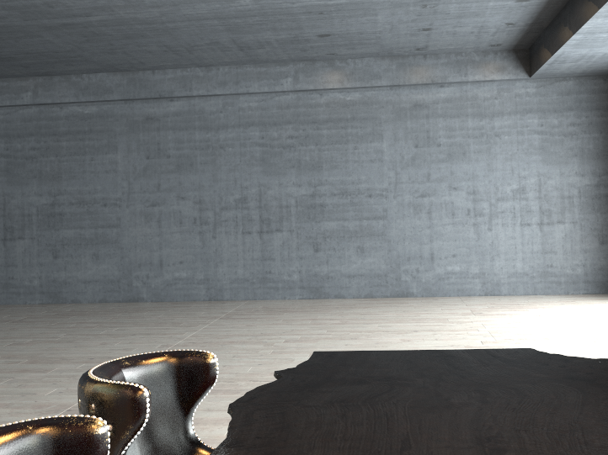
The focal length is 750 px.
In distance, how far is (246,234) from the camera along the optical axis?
13.8 metres

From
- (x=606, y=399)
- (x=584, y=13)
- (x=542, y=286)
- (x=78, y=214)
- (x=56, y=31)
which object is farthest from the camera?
(x=78, y=214)

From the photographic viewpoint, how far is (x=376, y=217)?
44.4ft

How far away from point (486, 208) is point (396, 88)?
106 inches

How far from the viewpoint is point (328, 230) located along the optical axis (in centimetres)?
1363

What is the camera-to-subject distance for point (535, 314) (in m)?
10.7

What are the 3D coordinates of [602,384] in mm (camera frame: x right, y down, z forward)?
(948, 499, 2407)

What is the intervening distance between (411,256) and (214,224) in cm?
366

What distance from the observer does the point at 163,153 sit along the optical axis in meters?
14.0

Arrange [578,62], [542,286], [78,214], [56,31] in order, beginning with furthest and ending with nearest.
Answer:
[78,214]
[542,286]
[578,62]
[56,31]

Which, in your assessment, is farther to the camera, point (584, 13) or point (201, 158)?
point (201, 158)

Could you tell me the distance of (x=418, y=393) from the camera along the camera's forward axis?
7.77ft

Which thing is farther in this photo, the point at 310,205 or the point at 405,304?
the point at 310,205

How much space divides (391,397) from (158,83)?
12.3 m

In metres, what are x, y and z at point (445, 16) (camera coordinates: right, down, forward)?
(2.05, -3.06, 10.68)

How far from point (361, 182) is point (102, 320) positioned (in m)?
5.11

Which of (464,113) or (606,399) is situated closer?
(606,399)

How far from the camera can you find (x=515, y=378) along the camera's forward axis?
2541 mm

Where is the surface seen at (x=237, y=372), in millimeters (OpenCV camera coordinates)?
(-650, 1409, 7310)

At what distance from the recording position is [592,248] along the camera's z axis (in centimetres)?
1310

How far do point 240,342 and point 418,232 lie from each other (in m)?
5.34

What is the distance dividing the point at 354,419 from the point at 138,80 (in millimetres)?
12599

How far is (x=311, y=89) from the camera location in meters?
13.5
